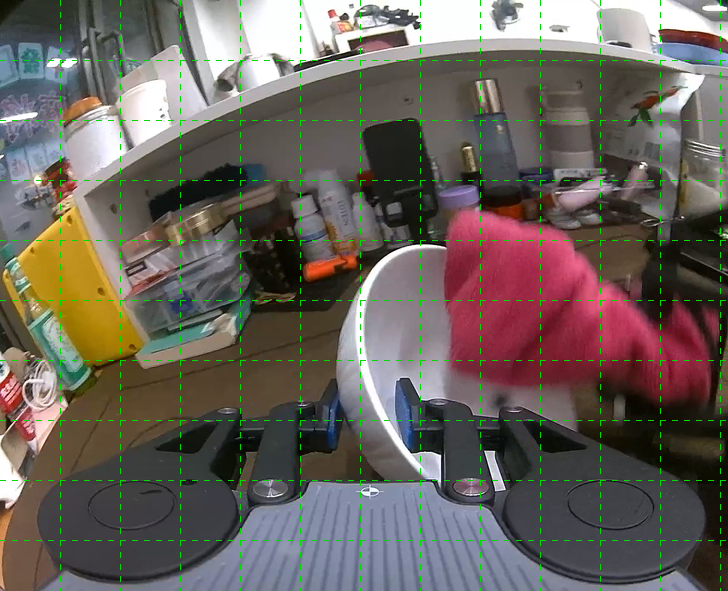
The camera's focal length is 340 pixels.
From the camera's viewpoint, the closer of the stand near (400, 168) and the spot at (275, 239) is the stand near (400, 168).
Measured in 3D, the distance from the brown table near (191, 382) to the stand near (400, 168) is 310 mm.
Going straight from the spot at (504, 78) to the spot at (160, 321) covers 597 mm.
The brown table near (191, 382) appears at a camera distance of 292 mm.
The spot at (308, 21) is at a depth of 2177 mm.
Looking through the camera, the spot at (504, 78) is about 408 mm away.
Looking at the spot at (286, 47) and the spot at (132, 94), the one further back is the spot at (286, 47).
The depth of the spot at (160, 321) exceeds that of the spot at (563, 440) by 281 mm.
